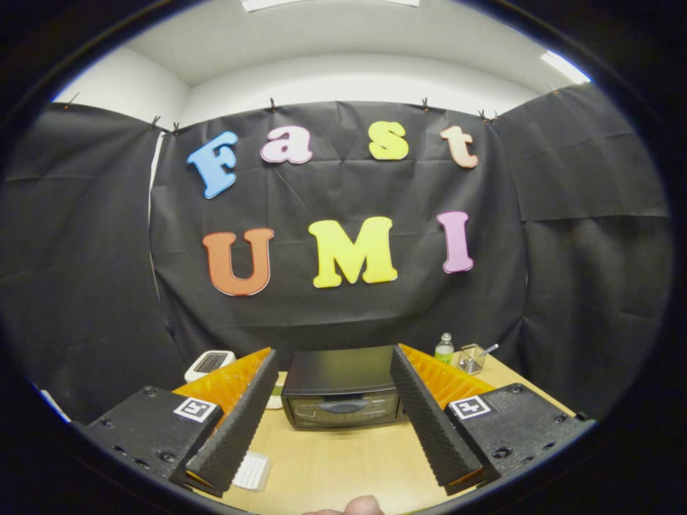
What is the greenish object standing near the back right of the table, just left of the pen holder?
A small bottle
As seen in the photo, which lies farther from the camera: the toaster oven at column 343, row 387 or the bottle at column 443, row 348?
bottle
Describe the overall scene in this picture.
A two-fingered gripper reaches over a light wooden table with a black box-like appliance at its center and a few small items around it. Behind the table, black cloth hangs as a backdrop with large colorful letters spelling "Fast UMI". A fingertip or two can be seen at the bottom edge.
Is the camera closer to the point at column 369, row 197 than to the point at column 409, row 389? (Y/N)
N
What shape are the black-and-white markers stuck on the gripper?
Roughly square
Work out how far the toaster oven at column 343, row 387 is from the bottle at column 443, row 348. (Unit: inches) Number only.
14.6
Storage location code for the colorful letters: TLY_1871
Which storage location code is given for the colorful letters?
The storage location code for the colorful letters is TLY_1871.
How far is the point at column 217, row 335 from me, looking through this camera (inches)? Number only.
34.3
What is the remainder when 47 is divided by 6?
5
